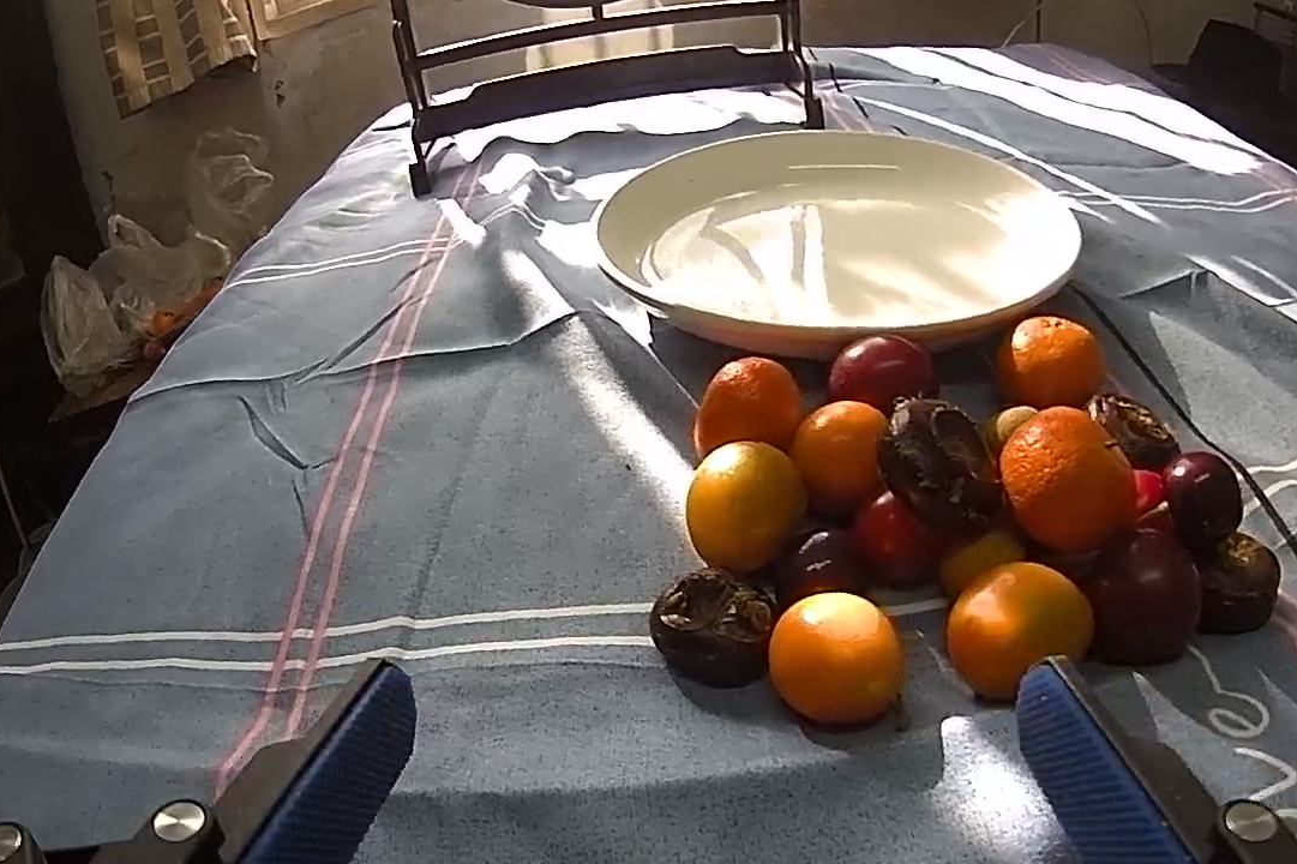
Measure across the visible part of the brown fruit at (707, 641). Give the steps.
True size ≈ 3.2 cm
Edge pixels: (695, 680), (730, 575)
Size in pixels = √((730 − 695)² + (680 − 575)²) = 111 px
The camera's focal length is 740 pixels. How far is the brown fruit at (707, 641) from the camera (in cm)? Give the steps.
Depth = focal length × true size / size in pixels = 740 × 3.2 / 111 = 21.3 cm
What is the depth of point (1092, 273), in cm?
36.6
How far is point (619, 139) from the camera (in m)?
0.59
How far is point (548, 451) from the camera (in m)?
0.29
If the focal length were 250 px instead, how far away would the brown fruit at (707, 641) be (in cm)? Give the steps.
Depth = focal length × true size / size in pixels = 250 × 3.2 / 111 = 7.2 cm
